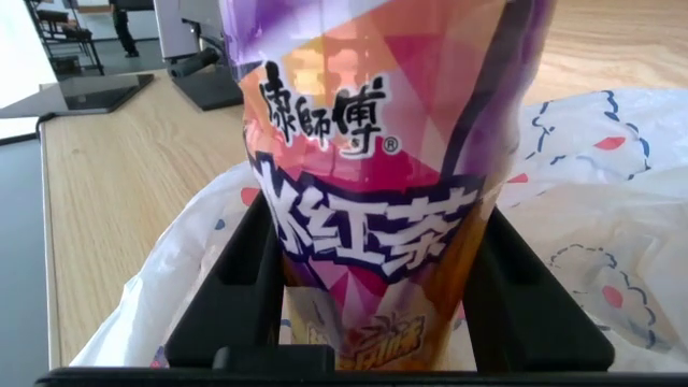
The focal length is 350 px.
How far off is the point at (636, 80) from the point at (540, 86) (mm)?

76 millimeters.

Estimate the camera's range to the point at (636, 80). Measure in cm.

28.5 centimeters.

